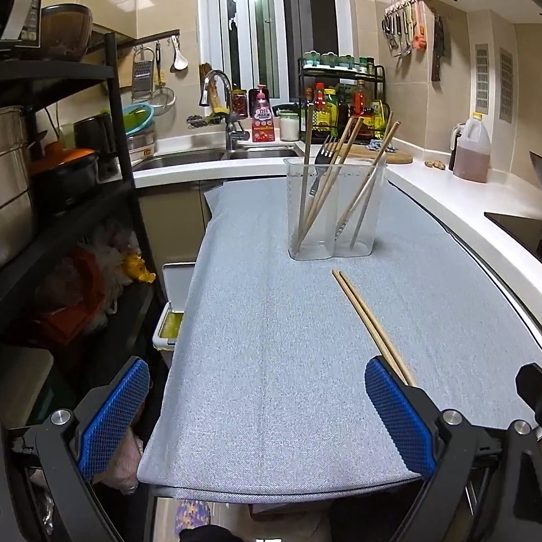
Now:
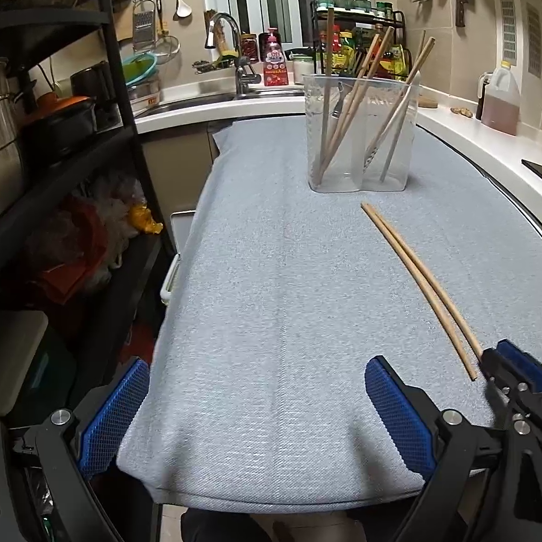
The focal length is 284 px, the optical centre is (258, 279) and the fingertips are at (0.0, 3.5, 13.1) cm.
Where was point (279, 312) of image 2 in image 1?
[263, 362]
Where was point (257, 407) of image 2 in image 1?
[247, 428]
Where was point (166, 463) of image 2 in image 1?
[182, 469]
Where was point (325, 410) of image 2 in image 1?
[296, 430]
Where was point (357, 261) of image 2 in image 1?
[324, 321]
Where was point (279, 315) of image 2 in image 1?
[263, 364]
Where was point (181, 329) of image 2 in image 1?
[188, 373]
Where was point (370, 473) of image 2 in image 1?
[331, 473]
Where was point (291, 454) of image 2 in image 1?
[272, 460]
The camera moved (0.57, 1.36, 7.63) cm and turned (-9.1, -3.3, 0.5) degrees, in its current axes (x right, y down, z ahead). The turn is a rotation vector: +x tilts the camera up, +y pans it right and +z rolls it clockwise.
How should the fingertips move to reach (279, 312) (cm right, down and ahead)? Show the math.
Same point in image 1: (263, 362)
Lens distortion: small
With the camera's turn undone = (263, 362) rotated by (9.1, 3.3, -0.5) degrees = (280, 315)
Shift in y = 315 - 312 = 3 px, too small to triangulate
Depth ≈ 21.8 cm
Right of the camera = (x - centre x) · depth / focal length = (279 - 258) · 21.8 / 284 = 1.6 cm
Down from the camera = (y - centre y) · depth / focal length = (312 - 279) · 21.8 / 284 = 2.5 cm
Offset = (right, down, depth) - fingertips = (1.6, 2.5, 21.8) - (0.0, 3.5, 13.1) = (1.6, -1.0, 8.7) cm
Between the fingers? no
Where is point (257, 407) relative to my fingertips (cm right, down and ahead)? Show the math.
Same point in image 1: (247, 428)
Lens distortion: too large to triangulate
Depth ≈ 16.4 cm
Right of the camera ≈ -0.1 cm
Down from the camera ≈ 7.9 cm
Offset = (right, down, depth) - fingertips = (-0.1, 7.9, 16.4) - (0.0, 3.5, 13.1) = (-0.1, 4.4, 3.3) cm
Between the fingers? no
